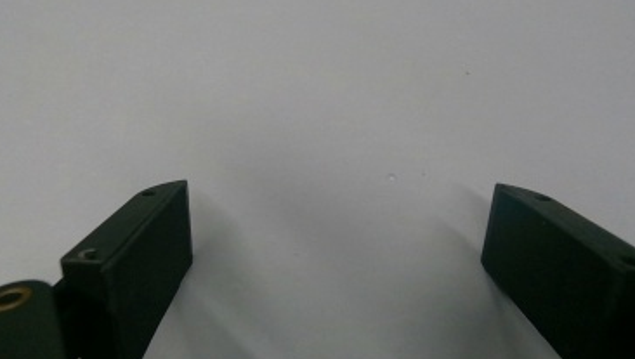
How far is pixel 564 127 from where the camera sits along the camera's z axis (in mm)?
130

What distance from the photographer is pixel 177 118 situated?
123mm

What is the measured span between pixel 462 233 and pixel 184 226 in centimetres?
7.6

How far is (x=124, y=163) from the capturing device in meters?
0.11

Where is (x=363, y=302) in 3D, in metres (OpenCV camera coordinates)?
(0.012, 0.032, 0.100)

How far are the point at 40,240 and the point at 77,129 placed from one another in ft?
0.12

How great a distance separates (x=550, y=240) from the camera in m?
0.07

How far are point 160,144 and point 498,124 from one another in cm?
11.2

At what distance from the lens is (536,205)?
0.08 meters

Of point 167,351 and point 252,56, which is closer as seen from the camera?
point 167,351

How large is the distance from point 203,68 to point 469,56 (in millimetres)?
98

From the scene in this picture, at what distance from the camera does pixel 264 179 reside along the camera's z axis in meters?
0.12

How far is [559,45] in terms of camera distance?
0.15m

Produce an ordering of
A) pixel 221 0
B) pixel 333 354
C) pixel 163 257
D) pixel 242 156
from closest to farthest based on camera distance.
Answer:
pixel 163 257 < pixel 333 354 < pixel 242 156 < pixel 221 0

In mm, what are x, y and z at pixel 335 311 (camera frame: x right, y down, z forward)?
(5, 34, 99)

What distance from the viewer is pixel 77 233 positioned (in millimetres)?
104

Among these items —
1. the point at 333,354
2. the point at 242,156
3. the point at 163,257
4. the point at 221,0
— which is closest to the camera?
the point at 163,257

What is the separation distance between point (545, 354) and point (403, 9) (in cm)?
12.8

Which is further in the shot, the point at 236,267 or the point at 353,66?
the point at 353,66

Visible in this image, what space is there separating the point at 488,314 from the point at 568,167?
0.187 feet

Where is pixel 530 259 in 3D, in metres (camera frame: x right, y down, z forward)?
(0.042, 0.016, 0.077)

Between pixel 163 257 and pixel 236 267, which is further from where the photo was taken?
pixel 236 267

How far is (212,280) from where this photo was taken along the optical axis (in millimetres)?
100
